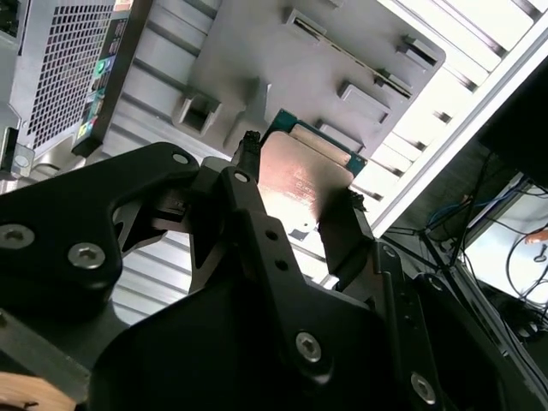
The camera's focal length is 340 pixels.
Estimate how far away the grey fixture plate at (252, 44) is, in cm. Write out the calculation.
True size ≈ 24.7 cm
Opposite edges: (191, 76), (429, 79)
Size in pixels = √((429 − 191)² + (79 − 76)²) = 238 px
Distance from the camera = focal length × true size ÷ size in pixels = 340 × 24.7 ÷ 238 = 35.3 cm
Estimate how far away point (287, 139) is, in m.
0.137
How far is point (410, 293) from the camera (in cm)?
9.5
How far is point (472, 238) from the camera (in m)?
1.325
